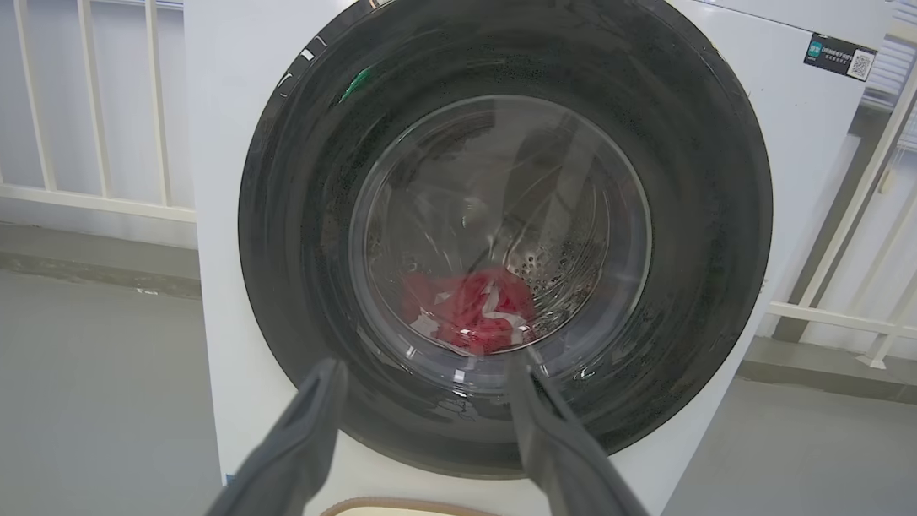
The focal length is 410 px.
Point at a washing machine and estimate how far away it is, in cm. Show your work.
Position in the image: (509, 178)
Endpoints: (202, 274), (781, 274)
Span in the image = 781 − 202 = 579 px
True span ≈ 56.7 cm
Distance = focal length × true span ÷ span in the image = 410 × 56.7 ÷ 579 = 40.2 cm
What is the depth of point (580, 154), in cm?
36.3
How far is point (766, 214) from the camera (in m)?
0.330
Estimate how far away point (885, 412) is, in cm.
112.2
